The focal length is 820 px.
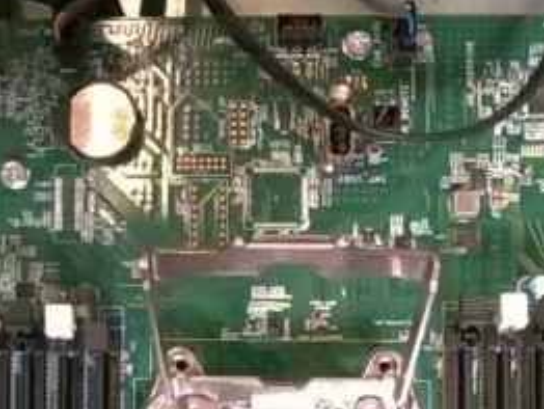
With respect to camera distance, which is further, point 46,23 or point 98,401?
point 46,23

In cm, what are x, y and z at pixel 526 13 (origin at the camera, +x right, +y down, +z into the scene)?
(7.4, -5.5, 25.4)

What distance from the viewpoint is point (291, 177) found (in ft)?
0.758

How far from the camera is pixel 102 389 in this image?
0.713 feet

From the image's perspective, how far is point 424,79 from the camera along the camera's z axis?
0.774 ft

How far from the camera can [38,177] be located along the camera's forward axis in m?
0.230

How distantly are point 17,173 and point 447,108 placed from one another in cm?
12.1

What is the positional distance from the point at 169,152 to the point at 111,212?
0.077 ft

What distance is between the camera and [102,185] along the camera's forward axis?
230mm

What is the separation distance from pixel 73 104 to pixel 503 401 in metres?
0.142

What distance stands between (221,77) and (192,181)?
3.0 centimetres

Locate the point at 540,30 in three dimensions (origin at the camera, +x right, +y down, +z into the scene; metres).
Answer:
(0.074, -0.047, 0.239)

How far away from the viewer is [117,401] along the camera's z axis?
21.7 centimetres

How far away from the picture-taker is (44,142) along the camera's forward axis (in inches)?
9.13

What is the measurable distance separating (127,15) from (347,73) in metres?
0.072

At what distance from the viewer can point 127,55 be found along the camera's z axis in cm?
23.6

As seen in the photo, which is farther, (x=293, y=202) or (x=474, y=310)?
(x=293, y=202)

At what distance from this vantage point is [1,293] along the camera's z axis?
0.737 ft

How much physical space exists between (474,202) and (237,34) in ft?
0.260

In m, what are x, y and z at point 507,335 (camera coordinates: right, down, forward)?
(0.061, 0.034, 0.212)
